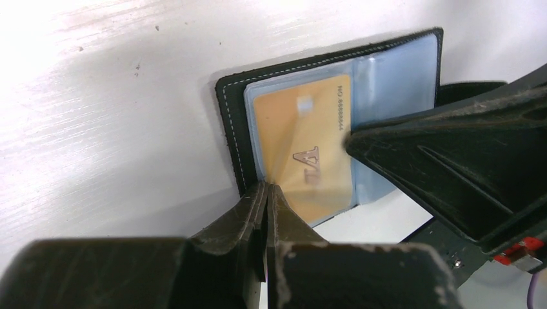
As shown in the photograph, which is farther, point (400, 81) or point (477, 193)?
point (400, 81)

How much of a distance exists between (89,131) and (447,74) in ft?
0.747

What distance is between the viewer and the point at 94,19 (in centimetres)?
9.9

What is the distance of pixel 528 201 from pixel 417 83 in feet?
0.297

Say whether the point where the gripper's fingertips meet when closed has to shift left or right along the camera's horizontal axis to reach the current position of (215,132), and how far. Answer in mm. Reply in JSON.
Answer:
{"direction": "left", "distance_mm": 24}

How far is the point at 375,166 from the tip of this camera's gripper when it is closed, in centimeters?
5.9

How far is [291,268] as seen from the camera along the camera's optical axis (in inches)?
1.22

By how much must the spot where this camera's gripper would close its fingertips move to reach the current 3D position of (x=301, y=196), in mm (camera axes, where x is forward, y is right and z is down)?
(10, 18, 5)

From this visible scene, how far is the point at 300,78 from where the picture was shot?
0.139 m

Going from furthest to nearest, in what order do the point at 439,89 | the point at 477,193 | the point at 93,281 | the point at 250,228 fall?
the point at 439,89, the point at 477,193, the point at 250,228, the point at 93,281

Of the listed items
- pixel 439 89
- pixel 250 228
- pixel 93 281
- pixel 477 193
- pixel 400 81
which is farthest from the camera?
pixel 439 89

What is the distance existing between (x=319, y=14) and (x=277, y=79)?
42mm

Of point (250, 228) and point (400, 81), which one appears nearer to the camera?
point (250, 228)

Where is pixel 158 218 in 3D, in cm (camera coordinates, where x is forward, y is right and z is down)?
(13.1, -5.6, 2.9)

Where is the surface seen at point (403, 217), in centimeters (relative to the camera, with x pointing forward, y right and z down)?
(23.2, 10.5, 5.0)

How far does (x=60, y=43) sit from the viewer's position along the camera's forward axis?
97 mm

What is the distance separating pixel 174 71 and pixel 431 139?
12.0 centimetres

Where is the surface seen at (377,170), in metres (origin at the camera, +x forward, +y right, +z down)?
(0.151, 0.054, 0.007)

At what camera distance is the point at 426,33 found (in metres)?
0.177

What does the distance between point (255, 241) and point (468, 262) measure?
335mm

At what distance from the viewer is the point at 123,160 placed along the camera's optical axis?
0.117 meters

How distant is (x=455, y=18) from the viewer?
19.2 centimetres

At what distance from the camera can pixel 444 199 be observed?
5.49 inches

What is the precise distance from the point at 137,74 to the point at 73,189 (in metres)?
0.053

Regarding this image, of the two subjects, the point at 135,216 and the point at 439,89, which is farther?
the point at 439,89

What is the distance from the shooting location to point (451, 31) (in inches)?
7.61

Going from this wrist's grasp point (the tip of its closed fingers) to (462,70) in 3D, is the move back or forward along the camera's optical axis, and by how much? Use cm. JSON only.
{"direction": "forward", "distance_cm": 6.3}
